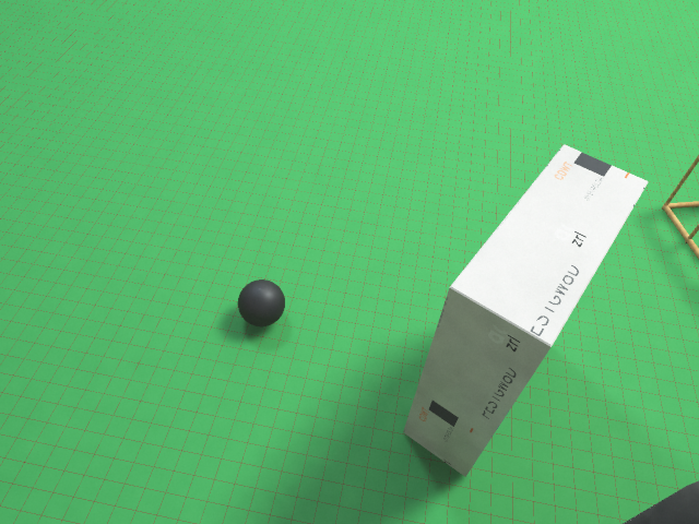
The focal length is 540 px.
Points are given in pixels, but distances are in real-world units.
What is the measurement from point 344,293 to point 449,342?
0.731ft

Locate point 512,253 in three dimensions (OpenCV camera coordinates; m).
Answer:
(0.093, -0.005, 0.312)

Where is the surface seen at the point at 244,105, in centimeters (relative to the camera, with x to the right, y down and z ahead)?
(-14.1, -20.9, 72.7)

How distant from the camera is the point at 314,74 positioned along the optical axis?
2.562 ft

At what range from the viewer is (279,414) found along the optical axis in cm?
45.8

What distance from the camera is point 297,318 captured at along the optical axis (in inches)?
20.43

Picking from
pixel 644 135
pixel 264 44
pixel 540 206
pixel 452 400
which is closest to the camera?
pixel 540 206

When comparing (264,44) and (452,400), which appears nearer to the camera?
(452,400)

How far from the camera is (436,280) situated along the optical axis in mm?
556

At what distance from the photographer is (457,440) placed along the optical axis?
0.401 meters

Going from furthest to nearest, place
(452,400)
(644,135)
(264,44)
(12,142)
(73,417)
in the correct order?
1. (264,44)
2. (644,135)
3. (12,142)
4. (73,417)
5. (452,400)

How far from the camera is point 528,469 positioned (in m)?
0.438

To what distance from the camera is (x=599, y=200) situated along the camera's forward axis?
343mm

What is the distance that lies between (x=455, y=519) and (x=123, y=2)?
0.898 metres

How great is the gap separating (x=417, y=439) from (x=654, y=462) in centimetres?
19.6

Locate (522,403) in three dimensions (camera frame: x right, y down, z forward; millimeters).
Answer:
(151, 123, 474)

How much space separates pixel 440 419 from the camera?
1.302 feet

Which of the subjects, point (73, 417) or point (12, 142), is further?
point (12, 142)

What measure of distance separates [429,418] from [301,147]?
1.290 feet

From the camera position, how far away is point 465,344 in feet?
1.045

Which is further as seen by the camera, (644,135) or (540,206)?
(644,135)

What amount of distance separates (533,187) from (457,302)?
104mm

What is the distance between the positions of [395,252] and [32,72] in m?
0.576
